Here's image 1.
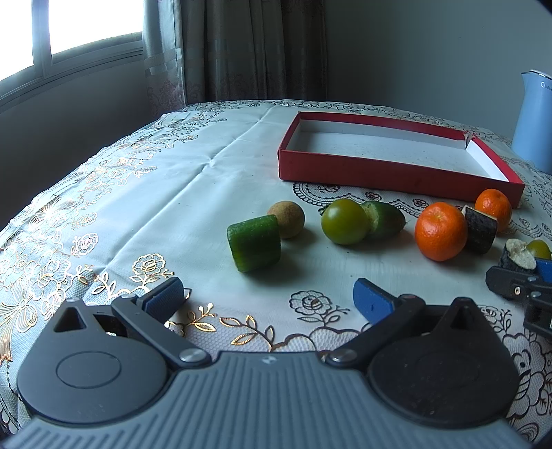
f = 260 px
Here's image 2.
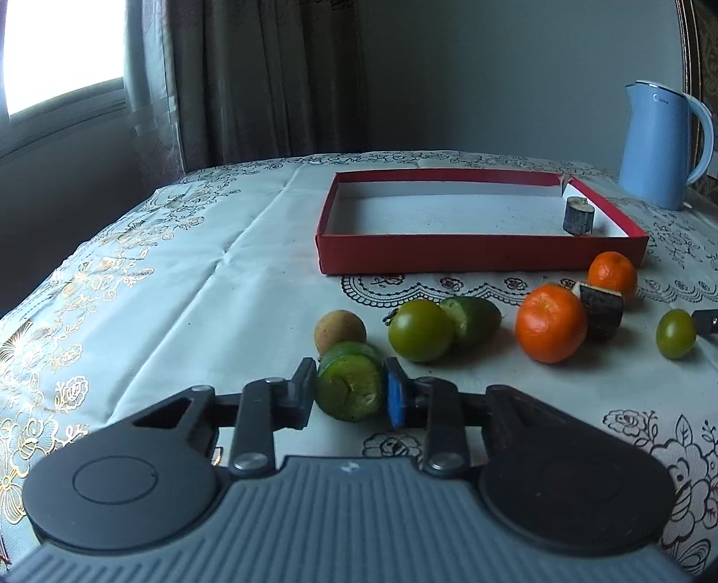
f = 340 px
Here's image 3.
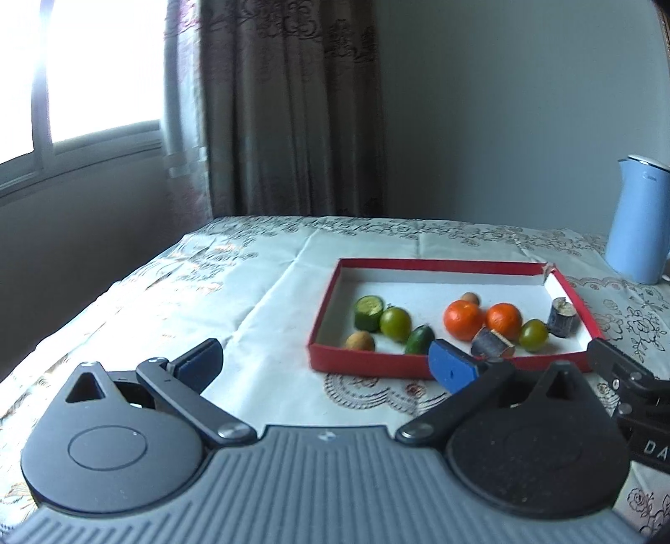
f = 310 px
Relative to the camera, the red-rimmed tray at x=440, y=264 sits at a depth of 40.9 centimetres.
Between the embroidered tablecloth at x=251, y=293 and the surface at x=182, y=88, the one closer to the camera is the embroidered tablecloth at x=251, y=293.
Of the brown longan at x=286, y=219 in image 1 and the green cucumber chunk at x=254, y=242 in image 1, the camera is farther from the brown longan.
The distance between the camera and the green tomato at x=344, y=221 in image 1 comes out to 17.6 centimetres.
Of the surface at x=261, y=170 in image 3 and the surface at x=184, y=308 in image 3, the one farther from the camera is the surface at x=261, y=170 in image 3.
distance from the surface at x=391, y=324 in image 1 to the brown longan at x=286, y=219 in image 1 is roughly 12.5 centimetres
